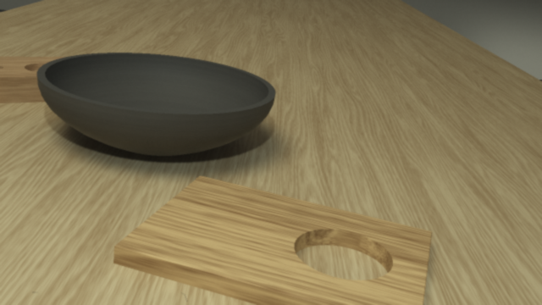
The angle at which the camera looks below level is 20 deg.
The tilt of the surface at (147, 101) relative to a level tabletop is 32 deg.
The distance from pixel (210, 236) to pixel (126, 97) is 8.5 inches.
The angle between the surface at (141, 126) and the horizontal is 71 deg.
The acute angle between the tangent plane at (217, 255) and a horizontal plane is 0 deg.
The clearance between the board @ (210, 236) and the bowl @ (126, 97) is 0.9 inches.
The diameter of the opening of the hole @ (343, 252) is 1.9 inches.
